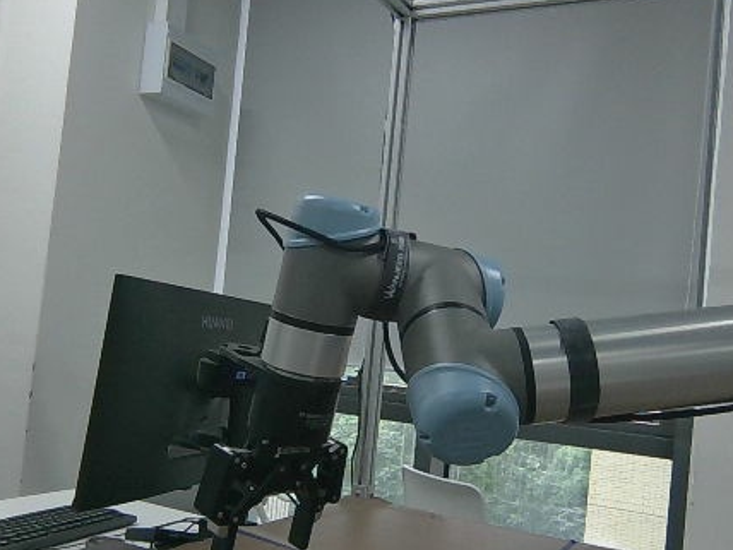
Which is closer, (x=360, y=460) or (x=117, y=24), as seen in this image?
(x=360, y=460)

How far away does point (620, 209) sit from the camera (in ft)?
8.361

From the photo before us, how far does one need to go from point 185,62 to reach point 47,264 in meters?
0.915

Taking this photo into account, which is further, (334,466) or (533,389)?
(334,466)

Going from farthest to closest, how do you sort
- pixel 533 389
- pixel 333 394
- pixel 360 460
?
1. pixel 360 460
2. pixel 333 394
3. pixel 533 389

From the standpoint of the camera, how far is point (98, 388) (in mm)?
1039

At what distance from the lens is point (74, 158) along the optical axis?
8.044ft

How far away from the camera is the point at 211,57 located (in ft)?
9.778

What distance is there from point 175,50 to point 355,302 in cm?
235.9

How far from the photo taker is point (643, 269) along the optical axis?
2.506 meters

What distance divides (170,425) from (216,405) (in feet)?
0.453

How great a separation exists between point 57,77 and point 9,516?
4.731 ft

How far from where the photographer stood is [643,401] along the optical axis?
608 mm

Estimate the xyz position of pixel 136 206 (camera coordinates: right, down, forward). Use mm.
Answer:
(-781, -232, 2709)

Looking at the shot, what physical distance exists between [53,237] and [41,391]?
46.5 cm

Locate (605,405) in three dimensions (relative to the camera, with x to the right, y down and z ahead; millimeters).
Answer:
(185, 101, 611)

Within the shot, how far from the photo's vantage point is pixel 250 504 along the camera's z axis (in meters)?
0.674

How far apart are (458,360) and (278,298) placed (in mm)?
168

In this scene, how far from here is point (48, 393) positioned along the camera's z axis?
2396mm

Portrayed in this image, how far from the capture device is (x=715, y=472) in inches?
91.48

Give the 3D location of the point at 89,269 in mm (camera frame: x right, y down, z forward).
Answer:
(-878, -16, 2527)

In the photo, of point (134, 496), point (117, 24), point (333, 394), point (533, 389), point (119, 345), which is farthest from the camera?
point (117, 24)

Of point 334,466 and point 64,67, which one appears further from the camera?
point 64,67
